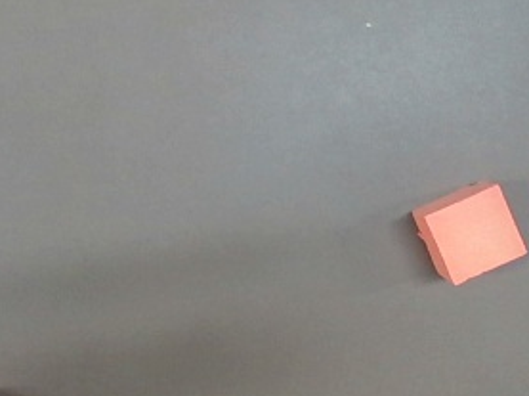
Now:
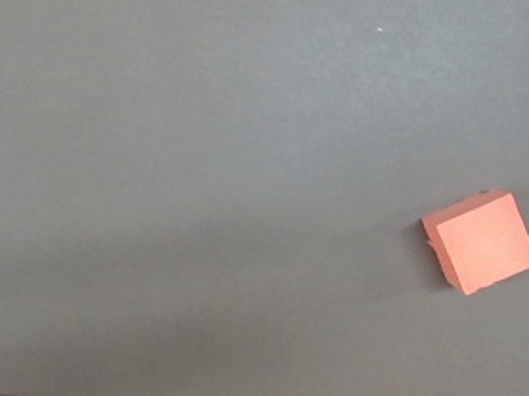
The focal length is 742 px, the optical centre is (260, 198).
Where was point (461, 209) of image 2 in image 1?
[450, 200]
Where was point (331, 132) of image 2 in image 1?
[321, 127]
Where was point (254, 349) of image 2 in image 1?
[248, 341]
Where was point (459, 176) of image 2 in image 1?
[448, 169]
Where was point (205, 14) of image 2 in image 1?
[196, 11]
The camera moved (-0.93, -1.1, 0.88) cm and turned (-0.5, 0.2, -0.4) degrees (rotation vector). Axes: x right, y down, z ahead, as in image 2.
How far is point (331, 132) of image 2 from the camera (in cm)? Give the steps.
In image 1: (321, 127)
Lens distortion: small
Corrected for the turn = (321, 127) rotated by (0.5, -0.2, 0.4) degrees = (319, 121)
Parallax in x = 319 - 331 = -12 px
Pixels from centre = 319 - 260 = 59 px
Depth = (focal length · move right - pixels from centre · move ahead) / parallax = (742 · (-0.93) - 59 · 0.88) / (-12) = (-690.06 - 51.92) / (-12) = -741.98 / (-12) = 61.8 cm
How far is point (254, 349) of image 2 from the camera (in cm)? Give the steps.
In image 1: (248, 341)
Lens distortion: small
Corrected for the turn = (248, 341) rotated by (0.5, -0.2, 0.4) degrees = (244, 334)
Parallax in y = 334 - 349 = -15 px
Pixels from centre = 334 - 198 = 136 px
Depth = (focal length · move down - pixels from centre · move ahead) / parallax = (742 · (-1.1) - 136 · 0.88) / (-15) = (-816.2 - 119.68) / (-15) = -935.88 / (-15) = 62.4 cm
